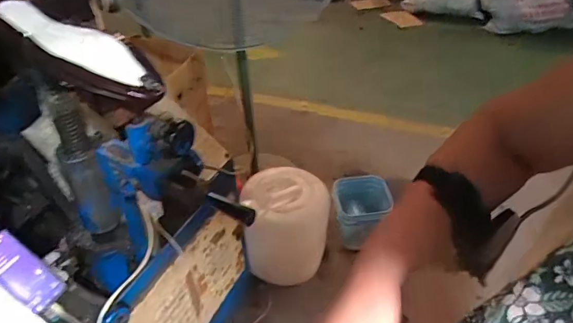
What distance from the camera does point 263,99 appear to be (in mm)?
2459

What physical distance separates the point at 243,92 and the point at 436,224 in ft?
3.917

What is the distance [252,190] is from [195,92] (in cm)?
38.7

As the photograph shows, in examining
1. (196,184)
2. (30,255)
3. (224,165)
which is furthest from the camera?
(224,165)

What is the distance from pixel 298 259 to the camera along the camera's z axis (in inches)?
56.15

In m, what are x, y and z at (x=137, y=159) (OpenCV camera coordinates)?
(-0.226, -0.003, 0.620)

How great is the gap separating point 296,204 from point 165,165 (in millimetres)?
768

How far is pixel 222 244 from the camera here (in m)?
1.080

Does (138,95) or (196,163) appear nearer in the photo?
(138,95)

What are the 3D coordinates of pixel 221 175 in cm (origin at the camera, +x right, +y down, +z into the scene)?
(-16.2, 3.4, 101.8)

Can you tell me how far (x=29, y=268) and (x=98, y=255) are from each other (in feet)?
0.433

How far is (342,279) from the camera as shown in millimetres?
1571

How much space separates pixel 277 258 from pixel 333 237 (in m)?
0.318

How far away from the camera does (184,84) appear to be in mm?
1310

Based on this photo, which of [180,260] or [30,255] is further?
[180,260]

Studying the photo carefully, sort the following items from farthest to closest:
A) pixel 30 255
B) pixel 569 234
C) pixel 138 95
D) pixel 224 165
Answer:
1. pixel 224 165
2. pixel 30 255
3. pixel 138 95
4. pixel 569 234

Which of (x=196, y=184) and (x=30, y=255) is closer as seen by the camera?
(x=196, y=184)

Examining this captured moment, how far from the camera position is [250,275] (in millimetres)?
1422

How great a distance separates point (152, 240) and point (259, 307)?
0.623 meters

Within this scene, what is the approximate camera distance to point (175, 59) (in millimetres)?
1516

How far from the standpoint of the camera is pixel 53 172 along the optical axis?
84.5 cm

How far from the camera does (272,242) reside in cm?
135.0

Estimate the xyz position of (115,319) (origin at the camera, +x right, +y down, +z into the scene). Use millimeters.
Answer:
(-298, 274, 725)
